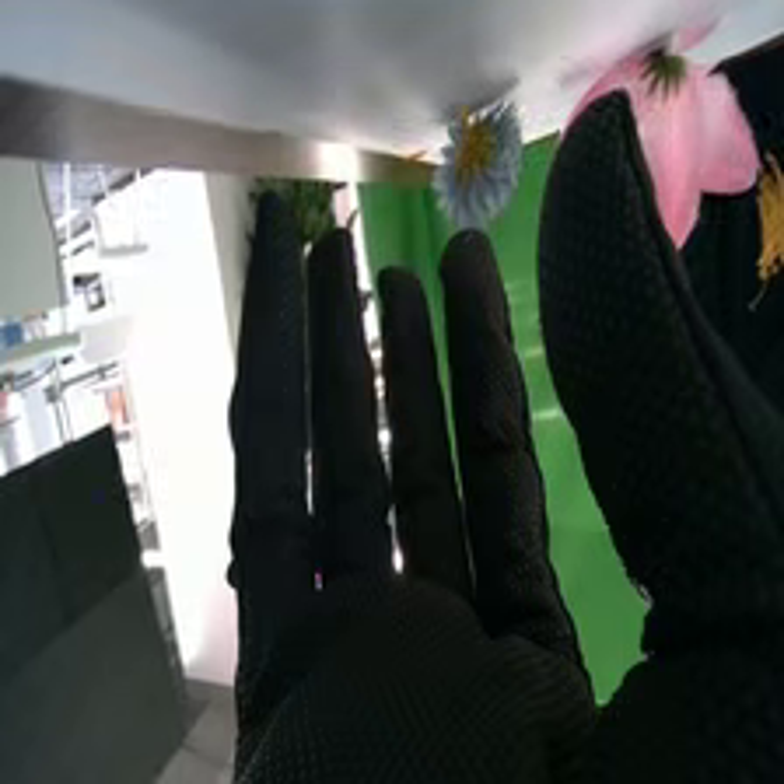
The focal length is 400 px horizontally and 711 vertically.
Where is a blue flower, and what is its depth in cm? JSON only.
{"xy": [477, 176], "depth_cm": 14.9}
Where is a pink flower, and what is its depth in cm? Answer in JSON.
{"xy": [694, 134], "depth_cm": 15.6}
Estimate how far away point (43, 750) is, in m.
0.58
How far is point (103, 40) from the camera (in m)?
0.06
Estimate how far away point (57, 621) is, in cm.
59.1
